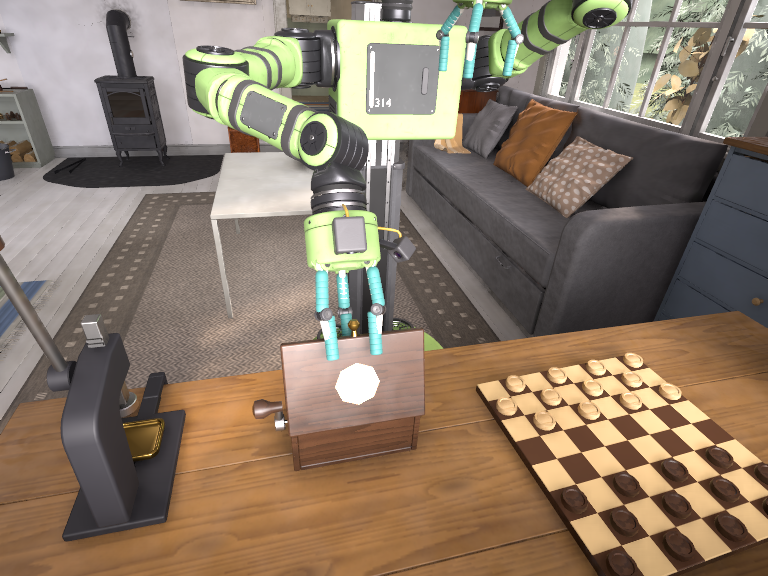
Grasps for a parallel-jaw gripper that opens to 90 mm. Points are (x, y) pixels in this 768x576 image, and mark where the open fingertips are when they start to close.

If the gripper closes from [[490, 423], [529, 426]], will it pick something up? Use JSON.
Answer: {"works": false, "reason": "misses"}

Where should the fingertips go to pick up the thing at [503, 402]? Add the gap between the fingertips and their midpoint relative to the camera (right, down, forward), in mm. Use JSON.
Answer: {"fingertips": [[487, 402], [524, 414]], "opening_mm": 52, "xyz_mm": [175, 173, 625]}

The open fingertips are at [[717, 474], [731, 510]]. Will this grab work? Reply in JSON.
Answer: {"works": true}

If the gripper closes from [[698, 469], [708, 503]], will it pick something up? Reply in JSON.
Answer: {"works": false, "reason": "slips"}

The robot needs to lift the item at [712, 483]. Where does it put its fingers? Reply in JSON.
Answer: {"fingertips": [[699, 475], [748, 507]]}

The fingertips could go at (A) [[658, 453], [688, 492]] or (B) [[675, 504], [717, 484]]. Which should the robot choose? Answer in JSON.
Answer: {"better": "A", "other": "misses"}

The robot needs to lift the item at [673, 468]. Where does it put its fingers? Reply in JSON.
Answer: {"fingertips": [[655, 472], [691, 471]]}

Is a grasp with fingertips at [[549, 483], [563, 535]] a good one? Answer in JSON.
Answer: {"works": false, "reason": "slips"}

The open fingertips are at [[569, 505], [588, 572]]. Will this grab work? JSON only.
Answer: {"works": false, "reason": "finger_hits_object"}

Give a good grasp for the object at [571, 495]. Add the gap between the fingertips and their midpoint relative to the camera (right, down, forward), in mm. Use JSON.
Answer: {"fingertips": [[550, 488], [595, 515]], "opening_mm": 52, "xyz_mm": [218, 248, 503]}

